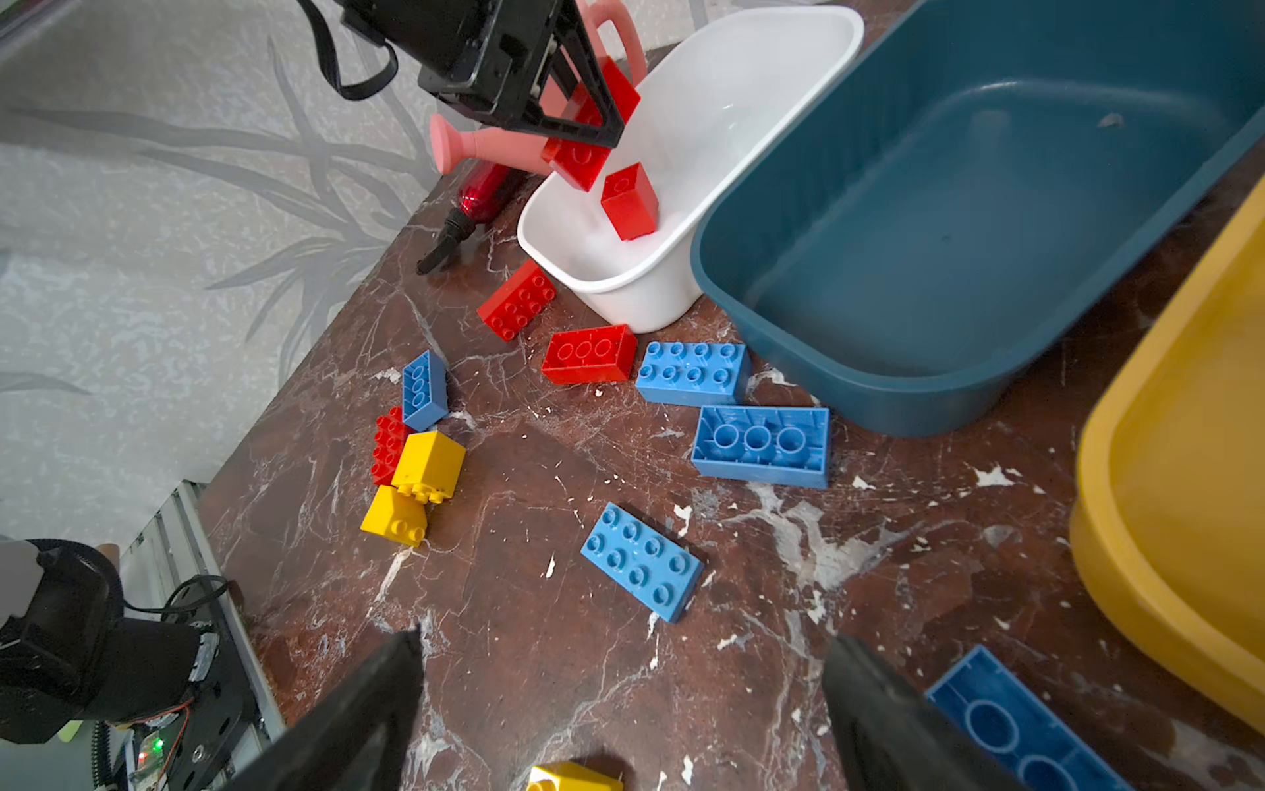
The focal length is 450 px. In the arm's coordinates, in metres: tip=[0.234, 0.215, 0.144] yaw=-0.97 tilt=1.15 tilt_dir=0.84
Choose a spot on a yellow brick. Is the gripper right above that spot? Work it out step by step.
Yellow brick: pixel (432, 457)
Spot straight below the gripper: (756, 694)
Gap right in the image ≈ -0.201 m
Gap up in the image ≈ 0.142 m
Image right, in the arm's axes = (cos(yaw), sin(yaw)) = (cos(-0.97), sin(-0.97)) = (0.565, -0.825)
Image up, in the arm's axes = (-sin(yaw), cos(yaw)) = (0.825, 0.565)
Move = gap right · image right + gap up · image up = -0.201 · (0.565, -0.825) + 0.142 · (0.825, 0.565) = (0.004, 0.246) m
New position = tip + move = (0.234, 0.215) + (0.004, 0.246) = (0.238, 0.461) m
Length of the move = √(0.004² + 0.246²) = 0.246 m
Lined up (within 0.02 m)? 0.246 ≥ 0.02, so no
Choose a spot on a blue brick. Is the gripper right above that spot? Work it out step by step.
Blue brick: pixel (639, 558)
Spot straight below the gripper: (756, 694)
Gap right in the image ≈ -0.048 m
Gap up in the image ≈ 0.057 m
Image right, in the arm's axes = (cos(yaw), sin(yaw)) = (cos(-0.97), sin(-0.97)) = (0.565, -0.825)
Image up, in the arm's axes = (-sin(yaw), cos(yaw)) = (0.825, 0.565)
Move = gap right · image right + gap up · image up = -0.048 · (0.565, -0.825) + 0.057 · (0.825, 0.565) = (0.020, 0.072) m
New position = tip + move = (0.234, 0.215) + (0.020, 0.072) = (0.254, 0.287) m
Length of the move = √(0.020² + 0.072²) = 0.075 m
Lined up (within 0.02 m)? 0.075 ≥ 0.02, so no
